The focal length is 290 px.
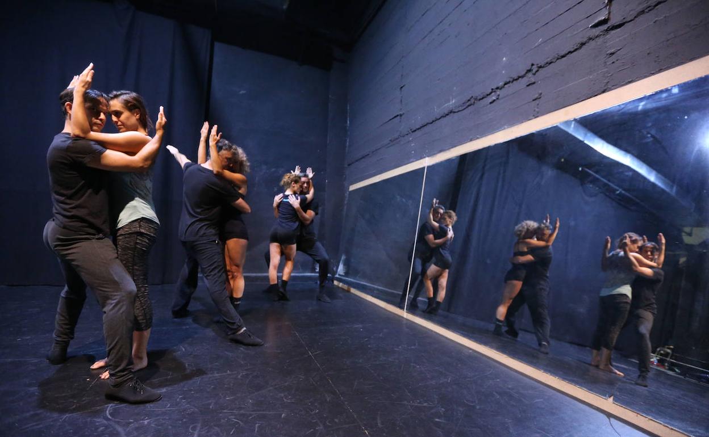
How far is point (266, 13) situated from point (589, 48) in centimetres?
436

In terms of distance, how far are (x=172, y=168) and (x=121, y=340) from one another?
3103mm

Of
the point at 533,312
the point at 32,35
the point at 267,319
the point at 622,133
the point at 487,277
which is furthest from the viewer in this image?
the point at 32,35

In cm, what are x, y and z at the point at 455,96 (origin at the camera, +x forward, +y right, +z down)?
(265, 92, -111)

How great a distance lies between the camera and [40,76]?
314 cm

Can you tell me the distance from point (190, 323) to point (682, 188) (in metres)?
3.00

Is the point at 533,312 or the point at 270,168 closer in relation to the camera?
the point at 533,312

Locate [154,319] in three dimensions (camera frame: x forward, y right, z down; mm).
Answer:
(2270, -1563, 791)

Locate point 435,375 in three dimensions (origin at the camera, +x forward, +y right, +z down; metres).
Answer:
(1.62, 0.45, 0.88)

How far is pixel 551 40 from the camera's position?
74.1 inches

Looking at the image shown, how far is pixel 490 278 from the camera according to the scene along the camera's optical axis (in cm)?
202

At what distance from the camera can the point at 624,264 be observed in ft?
4.48

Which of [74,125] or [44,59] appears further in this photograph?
[44,59]

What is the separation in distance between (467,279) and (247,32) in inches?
185

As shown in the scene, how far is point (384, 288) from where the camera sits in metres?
3.19

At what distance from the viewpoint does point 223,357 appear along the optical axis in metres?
1.71

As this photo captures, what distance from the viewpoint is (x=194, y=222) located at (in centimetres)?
199

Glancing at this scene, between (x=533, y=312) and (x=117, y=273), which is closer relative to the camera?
(x=117, y=273)

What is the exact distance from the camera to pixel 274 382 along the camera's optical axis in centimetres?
145

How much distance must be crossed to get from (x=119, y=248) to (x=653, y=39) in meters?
2.76

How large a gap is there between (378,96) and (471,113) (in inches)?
73.3

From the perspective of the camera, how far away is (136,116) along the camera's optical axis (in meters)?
1.44

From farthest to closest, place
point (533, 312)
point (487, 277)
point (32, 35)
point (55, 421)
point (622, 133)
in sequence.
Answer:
point (32, 35)
point (487, 277)
point (533, 312)
point (622, 133)
point (55, 421)
